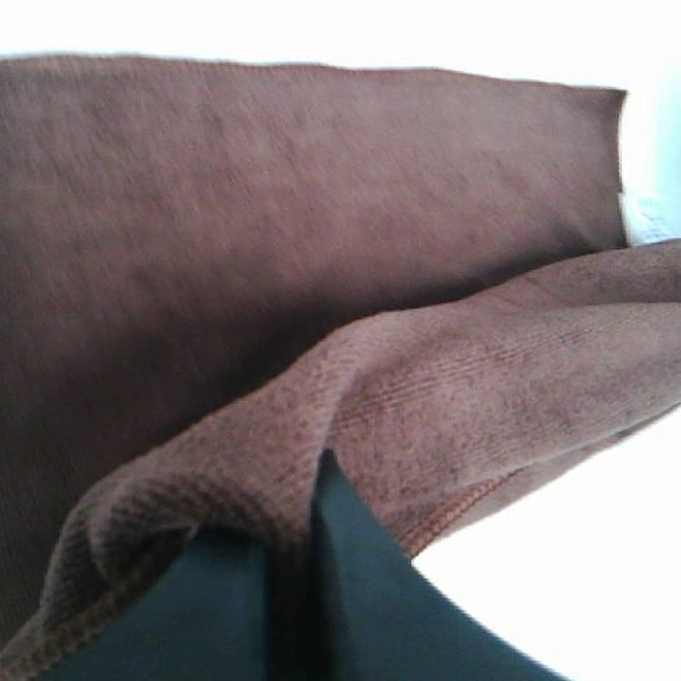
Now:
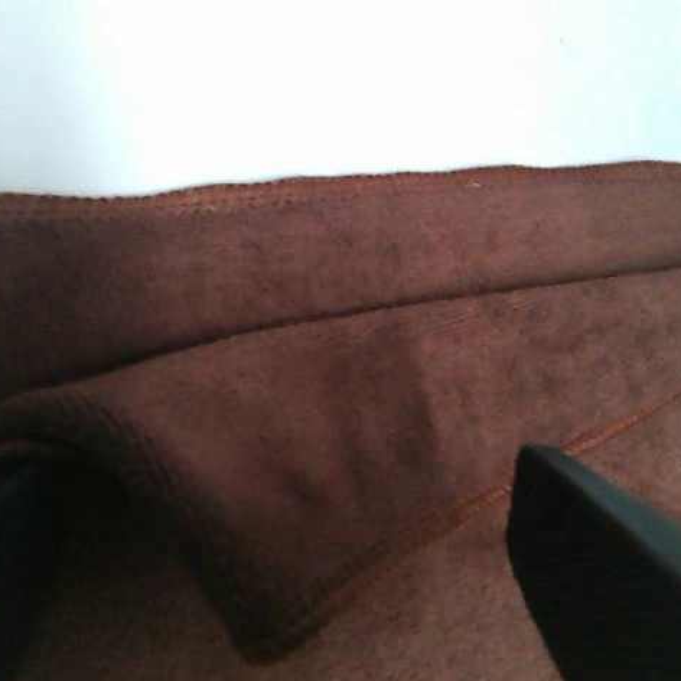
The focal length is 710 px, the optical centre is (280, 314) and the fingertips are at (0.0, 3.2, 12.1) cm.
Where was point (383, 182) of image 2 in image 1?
[206, 68]
